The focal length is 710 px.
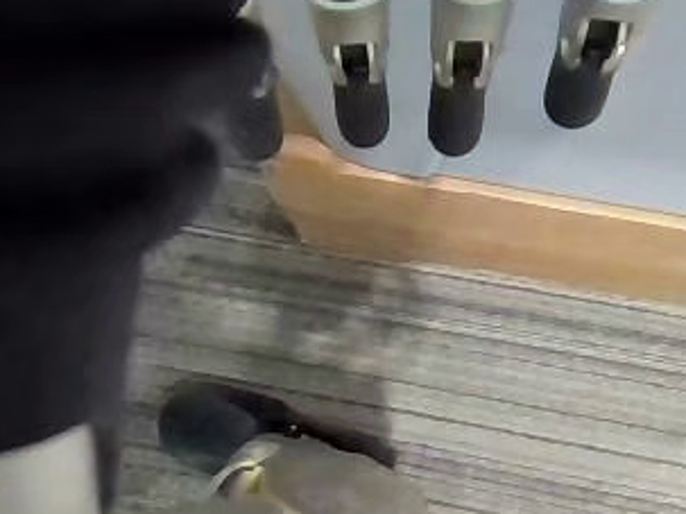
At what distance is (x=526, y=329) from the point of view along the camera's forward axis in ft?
1.906

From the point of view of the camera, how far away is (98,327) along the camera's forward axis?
0.064 meters

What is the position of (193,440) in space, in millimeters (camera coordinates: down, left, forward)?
(147, 120, 569)

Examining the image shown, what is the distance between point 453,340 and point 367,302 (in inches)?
3.05

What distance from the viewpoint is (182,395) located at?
0.582 m

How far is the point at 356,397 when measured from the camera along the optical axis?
581mm

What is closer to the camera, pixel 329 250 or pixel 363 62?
pixel 363 62

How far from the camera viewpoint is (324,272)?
1.968ft

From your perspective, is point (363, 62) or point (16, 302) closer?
point (16, 302)

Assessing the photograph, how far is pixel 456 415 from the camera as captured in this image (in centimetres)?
57.8

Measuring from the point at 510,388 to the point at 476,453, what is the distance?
0.196 feet

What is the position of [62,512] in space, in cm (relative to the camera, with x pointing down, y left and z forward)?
(2.5, 2.7, 6.9)

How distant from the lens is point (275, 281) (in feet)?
1.966

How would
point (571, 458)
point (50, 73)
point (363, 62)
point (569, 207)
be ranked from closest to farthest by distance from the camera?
point (50, 73) → point (363, 62) → point (569, 207) → point (571, 458)

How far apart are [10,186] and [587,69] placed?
0.119 meters

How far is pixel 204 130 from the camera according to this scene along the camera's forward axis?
0.067 meters

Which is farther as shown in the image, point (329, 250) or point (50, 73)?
point (329, 250)

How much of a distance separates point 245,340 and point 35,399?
53.4 centimetres

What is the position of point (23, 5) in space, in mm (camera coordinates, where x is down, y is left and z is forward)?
(-18, 23, 50)

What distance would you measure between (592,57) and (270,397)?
1.603 feet

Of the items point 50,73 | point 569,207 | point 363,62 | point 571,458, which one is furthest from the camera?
point 571,458

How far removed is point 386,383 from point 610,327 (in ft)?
0.622

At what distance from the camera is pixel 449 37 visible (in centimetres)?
14.4
